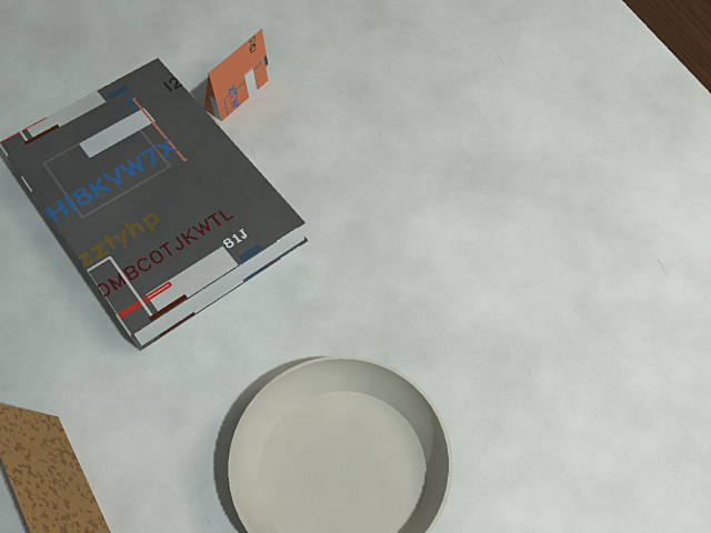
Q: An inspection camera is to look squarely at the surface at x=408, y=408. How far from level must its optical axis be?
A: Around 30 deg.
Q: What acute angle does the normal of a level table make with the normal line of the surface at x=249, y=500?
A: Around 63 deg.
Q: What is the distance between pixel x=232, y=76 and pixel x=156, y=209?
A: Around 4.7 inches.
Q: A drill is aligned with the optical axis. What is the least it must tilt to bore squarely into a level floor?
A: Around 30 deg.
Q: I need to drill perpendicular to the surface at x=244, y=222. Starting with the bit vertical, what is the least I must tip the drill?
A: Around 0 deg.
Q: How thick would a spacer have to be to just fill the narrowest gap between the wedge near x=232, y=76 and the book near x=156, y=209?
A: Around 0.3 inches.
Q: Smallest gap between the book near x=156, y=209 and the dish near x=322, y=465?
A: Around 3.1 inches.
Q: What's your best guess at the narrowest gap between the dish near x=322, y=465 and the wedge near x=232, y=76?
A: Around 8.7 inches.
